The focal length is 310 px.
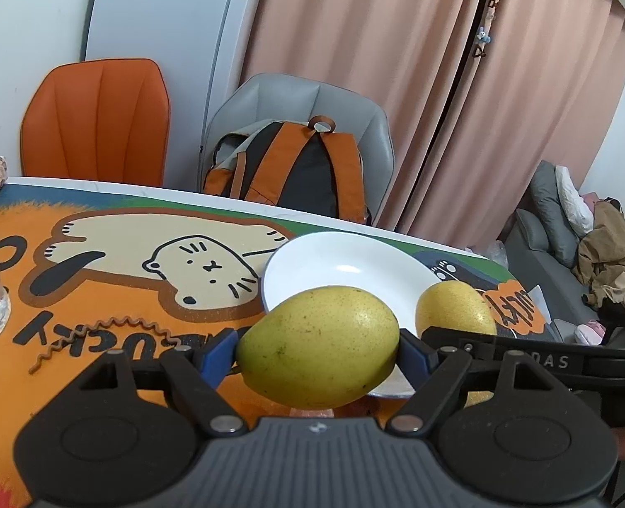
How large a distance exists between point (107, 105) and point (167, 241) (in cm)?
70.8

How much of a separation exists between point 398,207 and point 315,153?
1.07m

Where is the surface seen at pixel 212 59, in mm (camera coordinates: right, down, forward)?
(-306, -593, 768)

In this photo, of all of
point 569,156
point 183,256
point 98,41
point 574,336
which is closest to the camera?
point 183,256

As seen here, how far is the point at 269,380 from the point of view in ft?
0.39

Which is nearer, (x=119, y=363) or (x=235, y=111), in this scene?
(x=119, y=363)

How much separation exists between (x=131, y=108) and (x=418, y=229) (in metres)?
1.58

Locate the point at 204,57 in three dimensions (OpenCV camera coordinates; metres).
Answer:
(-0.329, -0.600, 0.758)

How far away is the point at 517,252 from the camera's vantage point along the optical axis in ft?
5.54

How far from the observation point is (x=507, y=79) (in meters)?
1.19

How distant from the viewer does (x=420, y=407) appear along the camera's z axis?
65 mm

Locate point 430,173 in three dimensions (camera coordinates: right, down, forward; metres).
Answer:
(0.631, -0.430, 1.525)

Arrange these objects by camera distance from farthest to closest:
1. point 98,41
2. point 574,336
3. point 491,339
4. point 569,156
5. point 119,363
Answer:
point 569,156, point 574,336, point 98,41, point 491,339, point 119,363

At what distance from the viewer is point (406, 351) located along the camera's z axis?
4.82 inches

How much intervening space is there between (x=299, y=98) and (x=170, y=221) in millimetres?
551

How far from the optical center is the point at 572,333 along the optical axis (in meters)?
0.85

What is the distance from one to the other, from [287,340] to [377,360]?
38 mm

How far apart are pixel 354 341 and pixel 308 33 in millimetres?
1417

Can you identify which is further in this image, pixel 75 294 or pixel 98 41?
pixel 98 41

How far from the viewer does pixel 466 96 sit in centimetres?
126.8

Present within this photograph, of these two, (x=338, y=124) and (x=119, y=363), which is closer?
(x=119, y=363)

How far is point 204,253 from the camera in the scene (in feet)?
1.07

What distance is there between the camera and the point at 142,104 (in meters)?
0.71
